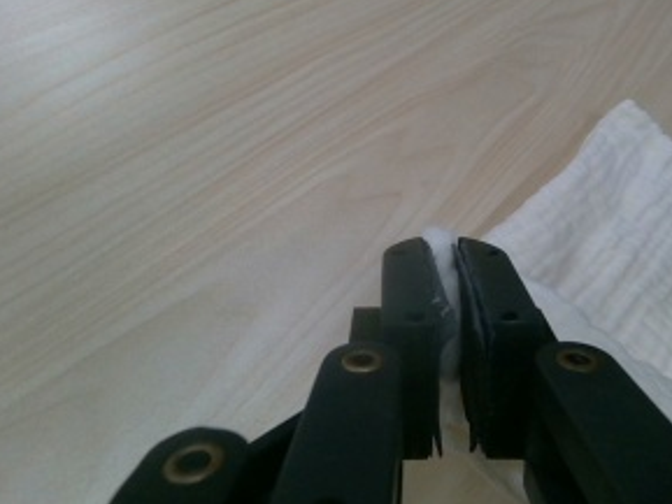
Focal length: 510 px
Q1. What's the distance from my viewpoint to the point at <240, 354>? Measure in cm. Digits only.
A1. 17.9

Q2. closer to camera: the point at <191, 426> or the point at <419, 337>?
A2. point at <419, 337>

Q3. The point at <366, 147> is less than 57 centimetres from camera, true? True or false?
A3. true

Q4. Give an estimate of the distance between the point at <361, 196> and the point at <366, 147>. Measure in cm. Digits only.
A4. 2.7

Q5. Please compute the straight-line distance between the point at <240, 354> and the point at <266, 242>. Measure in cm. Digits only.
A5. 4.5

